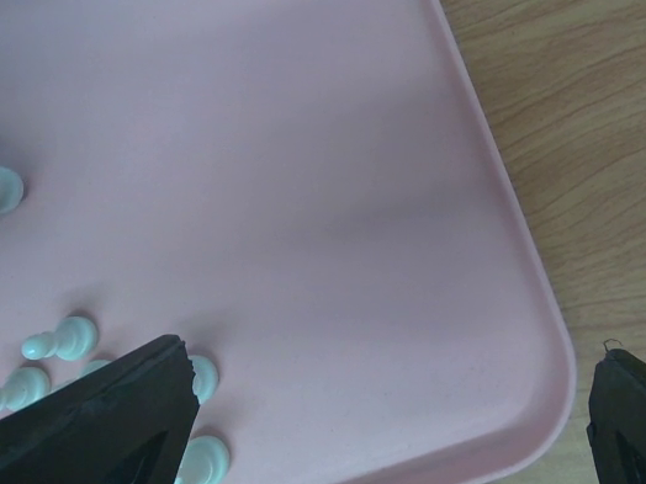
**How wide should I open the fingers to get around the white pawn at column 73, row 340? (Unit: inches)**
0.5 inches

